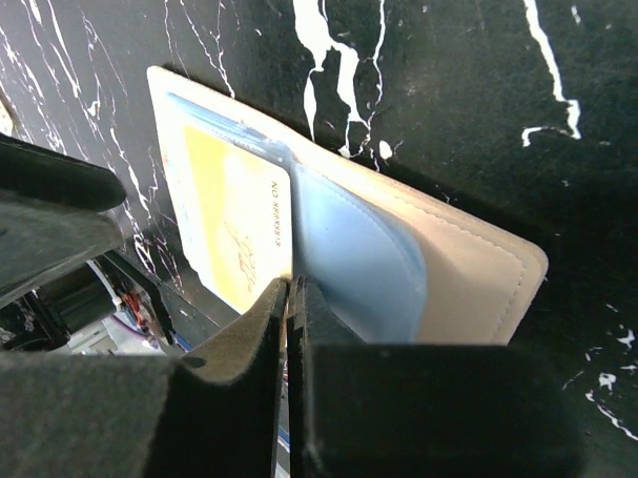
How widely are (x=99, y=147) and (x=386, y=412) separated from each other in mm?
286

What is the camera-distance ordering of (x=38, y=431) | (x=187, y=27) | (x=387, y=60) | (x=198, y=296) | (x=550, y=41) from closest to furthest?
(x=38, y=431) → (x=550, y=41) → (x=387, y=60) → (x=187, y=27) → (x=198, y=296)

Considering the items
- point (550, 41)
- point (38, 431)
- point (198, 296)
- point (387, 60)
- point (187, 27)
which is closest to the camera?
point (38, 431)

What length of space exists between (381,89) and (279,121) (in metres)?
0.04

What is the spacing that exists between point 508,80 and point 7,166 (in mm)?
168

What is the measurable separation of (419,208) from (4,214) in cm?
12.7

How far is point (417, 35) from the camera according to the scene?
85mm

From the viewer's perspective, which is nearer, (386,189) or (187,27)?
(386,189)

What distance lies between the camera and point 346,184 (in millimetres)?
114

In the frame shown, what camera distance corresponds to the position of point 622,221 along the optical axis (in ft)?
0.25

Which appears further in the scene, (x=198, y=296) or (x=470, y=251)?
(x=198, y=296)

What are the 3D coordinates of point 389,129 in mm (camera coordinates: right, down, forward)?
(17, -27, 101)

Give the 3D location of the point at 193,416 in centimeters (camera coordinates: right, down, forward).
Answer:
(-1.3, 1.8, 4.2)

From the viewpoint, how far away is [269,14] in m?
0.11

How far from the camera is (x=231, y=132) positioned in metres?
0.14

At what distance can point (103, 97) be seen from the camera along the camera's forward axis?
0.725ft

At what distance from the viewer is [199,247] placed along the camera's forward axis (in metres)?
0.20

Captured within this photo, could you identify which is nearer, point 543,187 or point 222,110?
point 543,187

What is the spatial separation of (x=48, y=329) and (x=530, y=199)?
0.39 m

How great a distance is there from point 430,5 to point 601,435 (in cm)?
7.9

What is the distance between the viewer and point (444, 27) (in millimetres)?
81

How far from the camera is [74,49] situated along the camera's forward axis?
0.719ft

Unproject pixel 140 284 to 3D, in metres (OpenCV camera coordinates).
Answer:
(-0.152, 0.038, 0.348)
